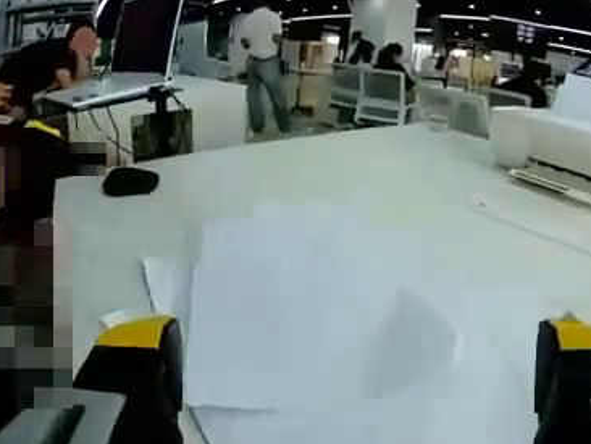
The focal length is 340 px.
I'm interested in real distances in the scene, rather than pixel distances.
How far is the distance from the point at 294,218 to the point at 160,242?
17.7 centimetres

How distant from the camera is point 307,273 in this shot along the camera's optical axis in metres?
0.34

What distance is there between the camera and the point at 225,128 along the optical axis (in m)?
2.15

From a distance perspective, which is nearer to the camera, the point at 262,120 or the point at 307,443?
the point at 307,443

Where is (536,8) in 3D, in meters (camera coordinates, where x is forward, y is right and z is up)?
(3.644, 3.814, 3.393)

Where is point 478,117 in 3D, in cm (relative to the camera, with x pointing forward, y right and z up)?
(100.6, 62.6, 35.3)

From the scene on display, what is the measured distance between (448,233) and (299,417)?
0.32 meters

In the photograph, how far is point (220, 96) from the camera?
79.32 inches

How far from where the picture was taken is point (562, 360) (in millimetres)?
65

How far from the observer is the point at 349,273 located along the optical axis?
34.6 cm

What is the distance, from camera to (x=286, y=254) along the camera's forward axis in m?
0.38

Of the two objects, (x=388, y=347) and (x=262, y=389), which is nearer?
(x=262, y=389)

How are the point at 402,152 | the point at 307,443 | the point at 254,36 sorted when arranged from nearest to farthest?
the point at 307,443 → the point at 402,152 → the point at 254,36

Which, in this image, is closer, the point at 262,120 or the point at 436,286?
the point at 436,286

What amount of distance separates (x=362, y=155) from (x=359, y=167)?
0.286ft

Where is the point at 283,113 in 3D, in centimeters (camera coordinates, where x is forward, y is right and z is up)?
(388.1, -16.5, 126.5)

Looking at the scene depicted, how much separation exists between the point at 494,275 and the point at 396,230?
0.468 feet

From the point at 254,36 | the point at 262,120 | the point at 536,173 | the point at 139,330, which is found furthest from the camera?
the point at 262,120

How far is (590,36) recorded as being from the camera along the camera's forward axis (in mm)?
3229

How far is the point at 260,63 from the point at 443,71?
2005mm

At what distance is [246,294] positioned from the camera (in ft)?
1.02

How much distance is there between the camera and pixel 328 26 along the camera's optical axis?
459.7cm

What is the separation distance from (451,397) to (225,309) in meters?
0.20
